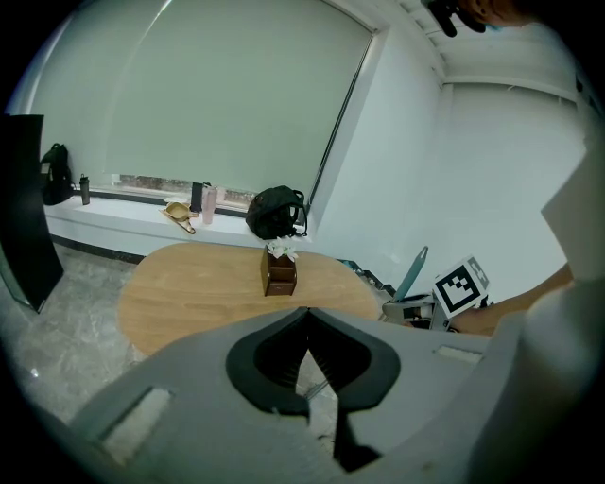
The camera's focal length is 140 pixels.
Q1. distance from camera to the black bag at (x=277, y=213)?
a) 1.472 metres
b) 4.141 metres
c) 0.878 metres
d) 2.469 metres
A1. c) 0.878 metres

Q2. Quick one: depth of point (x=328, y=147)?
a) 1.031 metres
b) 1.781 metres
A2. a) 1.031 metres

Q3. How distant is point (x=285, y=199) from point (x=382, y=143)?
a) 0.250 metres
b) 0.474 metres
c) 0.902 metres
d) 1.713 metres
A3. c) 0.902 metres

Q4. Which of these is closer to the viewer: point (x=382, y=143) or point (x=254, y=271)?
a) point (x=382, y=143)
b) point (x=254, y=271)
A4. b) point (x=254, y=271)

